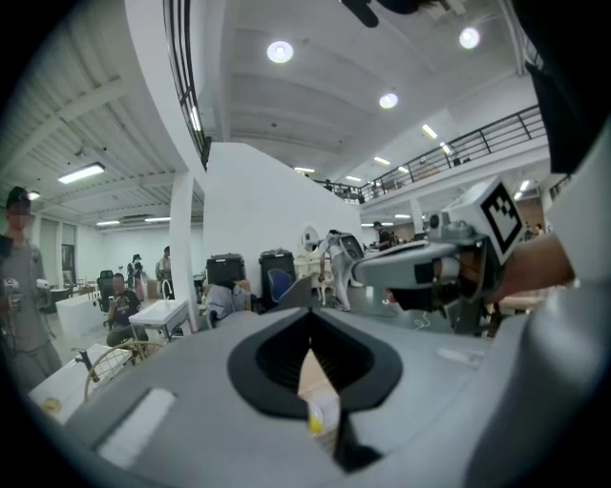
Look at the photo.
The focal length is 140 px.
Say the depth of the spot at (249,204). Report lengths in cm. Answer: 288.8 cm
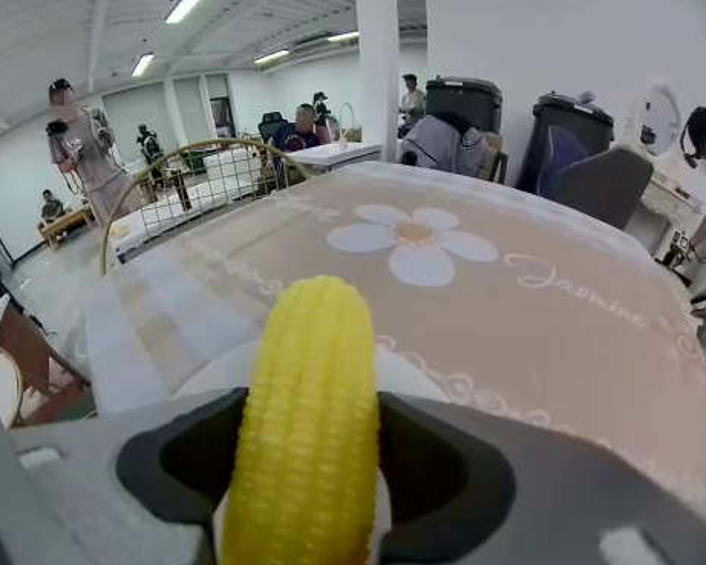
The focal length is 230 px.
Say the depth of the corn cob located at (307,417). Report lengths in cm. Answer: 7.0 cm
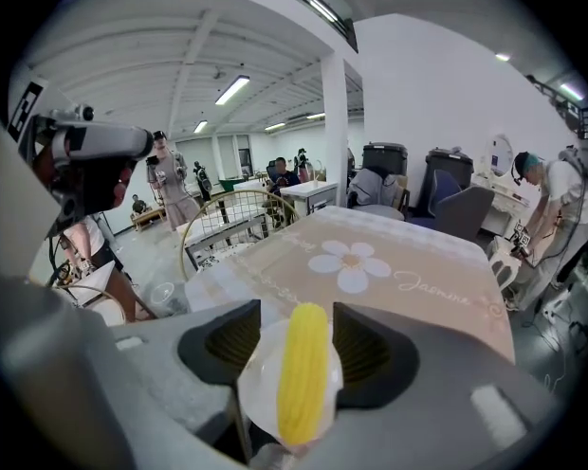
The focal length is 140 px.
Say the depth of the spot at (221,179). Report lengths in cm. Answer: 503.3 cm
